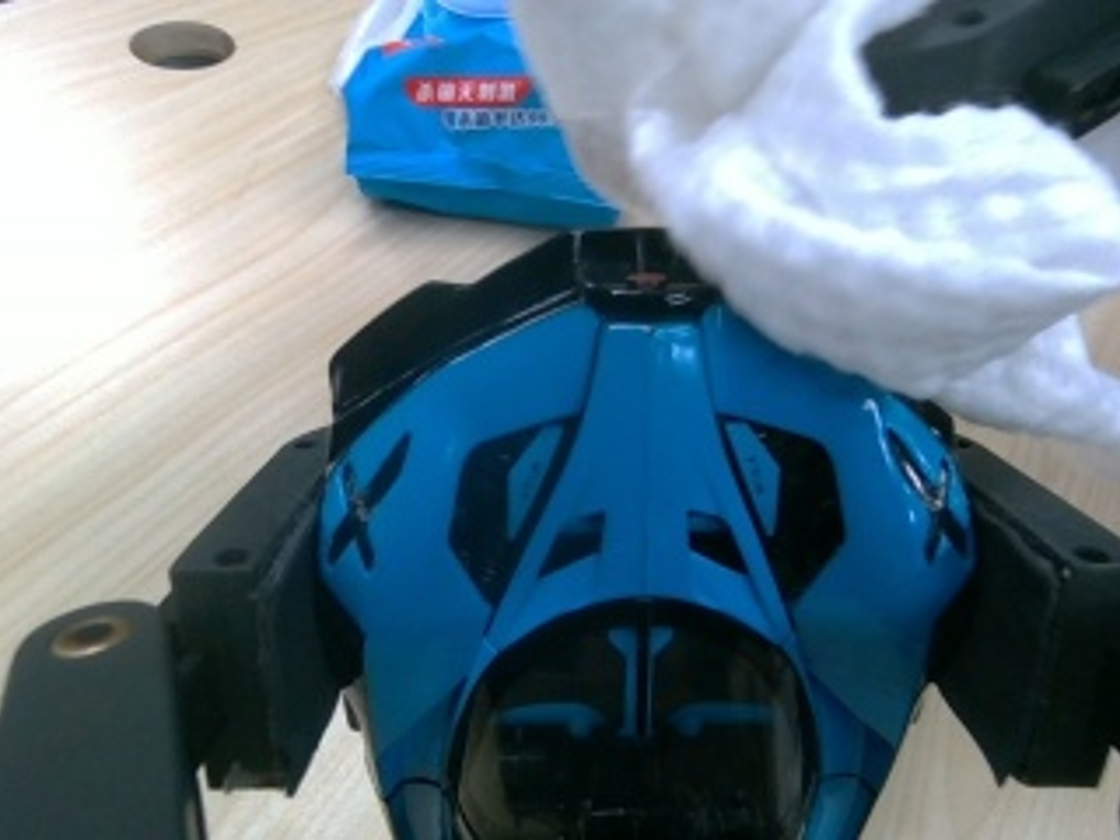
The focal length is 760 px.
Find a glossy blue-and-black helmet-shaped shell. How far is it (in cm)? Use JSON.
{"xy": [645, 526], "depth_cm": 6.8}
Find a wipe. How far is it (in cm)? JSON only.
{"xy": [911, 239], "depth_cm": 7.4}
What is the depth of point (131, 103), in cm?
34.5
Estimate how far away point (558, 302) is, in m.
0.07
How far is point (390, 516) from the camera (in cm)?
7.0
